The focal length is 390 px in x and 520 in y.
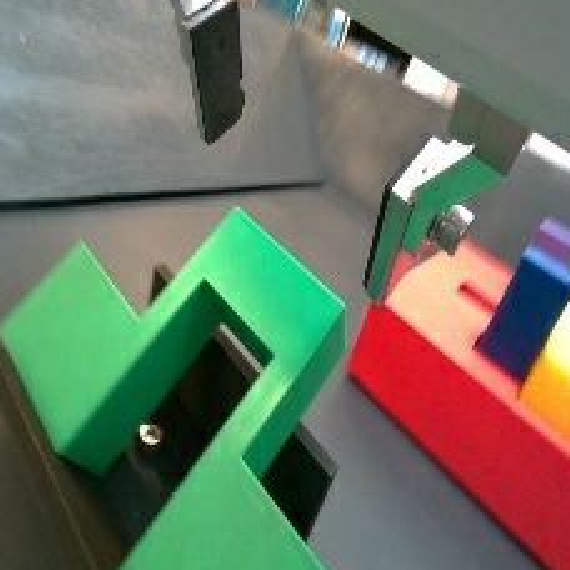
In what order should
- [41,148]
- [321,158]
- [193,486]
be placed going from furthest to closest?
[321,158] → [41,148] → [193,486]

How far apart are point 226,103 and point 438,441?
204 mm

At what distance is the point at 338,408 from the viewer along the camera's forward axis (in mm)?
263

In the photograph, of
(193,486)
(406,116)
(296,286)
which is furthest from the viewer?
(406,116)

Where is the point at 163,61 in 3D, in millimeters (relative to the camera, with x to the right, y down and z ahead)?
(-129, -179, 406)

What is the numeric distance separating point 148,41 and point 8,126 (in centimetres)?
16.6

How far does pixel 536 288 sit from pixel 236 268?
0.188m

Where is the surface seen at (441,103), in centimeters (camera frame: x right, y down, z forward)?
(20.8, -18.1, 51.8)

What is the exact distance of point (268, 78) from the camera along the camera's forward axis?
1.794 ft

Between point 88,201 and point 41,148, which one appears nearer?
point 41,148

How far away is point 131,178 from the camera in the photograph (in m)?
0.353

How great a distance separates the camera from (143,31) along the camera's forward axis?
393mm

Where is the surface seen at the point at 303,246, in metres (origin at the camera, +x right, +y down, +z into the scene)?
(0.020, -0.032, 0.427)

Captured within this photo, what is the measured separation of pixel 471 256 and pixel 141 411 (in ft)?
1.191

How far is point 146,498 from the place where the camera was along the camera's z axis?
0.165 meters

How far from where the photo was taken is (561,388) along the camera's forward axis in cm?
22.2

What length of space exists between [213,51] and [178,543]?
0.417ft

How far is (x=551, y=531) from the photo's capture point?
0.223m

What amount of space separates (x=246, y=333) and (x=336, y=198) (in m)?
0.455

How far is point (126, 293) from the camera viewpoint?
0.263 metres

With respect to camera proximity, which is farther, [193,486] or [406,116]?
[406,116]

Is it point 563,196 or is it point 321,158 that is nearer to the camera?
point 563,196

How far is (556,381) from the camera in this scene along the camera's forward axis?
223mm
